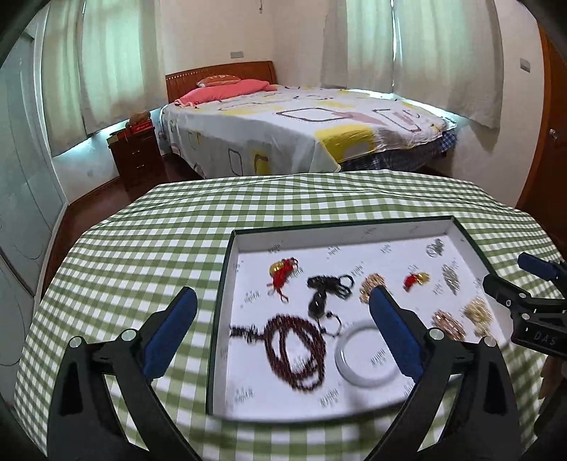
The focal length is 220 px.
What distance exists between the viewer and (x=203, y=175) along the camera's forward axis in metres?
1.196

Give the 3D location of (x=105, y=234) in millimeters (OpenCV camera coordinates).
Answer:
(-365, 12, 337)

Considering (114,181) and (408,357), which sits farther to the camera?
(114,181)

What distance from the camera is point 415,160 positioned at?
862mm

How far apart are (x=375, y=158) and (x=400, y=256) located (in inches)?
17.17

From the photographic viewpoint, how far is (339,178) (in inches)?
18.01

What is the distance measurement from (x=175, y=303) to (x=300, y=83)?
267.9 cm

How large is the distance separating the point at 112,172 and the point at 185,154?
3.855 feet

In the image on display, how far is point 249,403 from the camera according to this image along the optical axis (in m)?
0.142

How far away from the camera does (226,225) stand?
13.20 inches

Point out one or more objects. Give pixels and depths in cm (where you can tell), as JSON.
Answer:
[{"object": "table", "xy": [142, 255], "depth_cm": 28.9}, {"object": "bed", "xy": [301, 131], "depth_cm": 49.8}, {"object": "black cord pendant", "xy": [324, 291]}, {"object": "dark wooden nightstand", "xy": [136, 156], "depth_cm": 157.2}, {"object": "shallow white-lined box", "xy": [354, 237], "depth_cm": 28.0}, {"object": "dark red bead necklace", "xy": [296, 351]}]

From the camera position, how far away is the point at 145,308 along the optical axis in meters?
0.217

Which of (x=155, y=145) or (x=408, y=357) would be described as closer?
(x=408, y=357)

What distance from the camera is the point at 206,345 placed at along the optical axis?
0.615ft

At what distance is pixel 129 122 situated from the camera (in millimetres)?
1461

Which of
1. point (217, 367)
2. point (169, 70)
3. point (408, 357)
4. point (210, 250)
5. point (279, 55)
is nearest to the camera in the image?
point (408, 357)

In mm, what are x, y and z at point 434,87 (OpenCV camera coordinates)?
(1072, -1012, 1029)

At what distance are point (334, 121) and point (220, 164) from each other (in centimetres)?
55.7
